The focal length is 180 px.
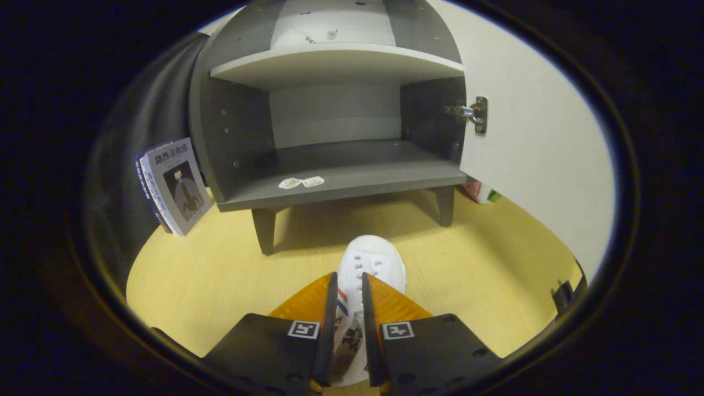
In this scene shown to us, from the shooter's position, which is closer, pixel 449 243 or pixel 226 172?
pixel 226 172

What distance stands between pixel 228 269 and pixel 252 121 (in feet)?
0.993

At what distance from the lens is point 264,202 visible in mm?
192

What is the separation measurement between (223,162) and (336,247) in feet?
0.720

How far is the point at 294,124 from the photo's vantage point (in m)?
0.388

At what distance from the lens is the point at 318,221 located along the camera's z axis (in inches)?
13.24

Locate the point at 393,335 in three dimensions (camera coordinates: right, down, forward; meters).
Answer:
(0.017, 0.066, 0.058)

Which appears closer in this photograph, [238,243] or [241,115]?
[241,115]

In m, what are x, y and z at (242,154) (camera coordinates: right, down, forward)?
(-0.175, -0.091, 0.230)

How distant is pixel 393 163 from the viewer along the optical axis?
26.9 centimetres

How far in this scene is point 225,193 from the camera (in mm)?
180

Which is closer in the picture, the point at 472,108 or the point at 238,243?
the point at 472,108

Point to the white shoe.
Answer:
[371, 261]

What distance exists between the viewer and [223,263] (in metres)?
0.240

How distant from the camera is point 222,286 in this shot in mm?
198

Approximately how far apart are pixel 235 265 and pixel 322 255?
159mm

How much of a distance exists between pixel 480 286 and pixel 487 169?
0.625 ft

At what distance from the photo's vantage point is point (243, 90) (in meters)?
0.189
